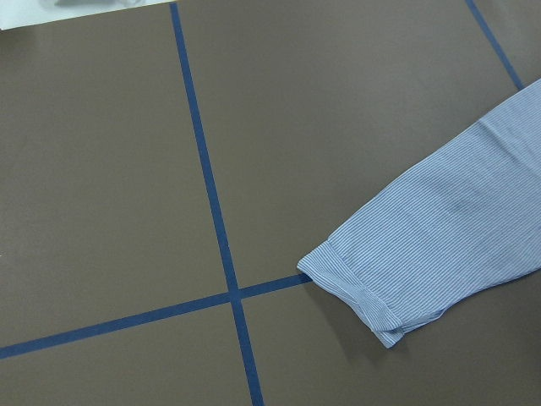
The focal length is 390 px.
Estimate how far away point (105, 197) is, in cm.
42.1
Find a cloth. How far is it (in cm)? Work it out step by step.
Position in the image: (451, 232)
Edges: (413, 166), (497, 284)
Span in pixels = sqrt((497 - 413)**2 + (284 - 166)**2) = 145 px
Actual span ~ 14.9 cm
Distance = focal length * actual span / span in pixels = 390 * 14.9 / 145 = 40.1 cm
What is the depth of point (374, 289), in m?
0.389
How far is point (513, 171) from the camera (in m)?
0.445
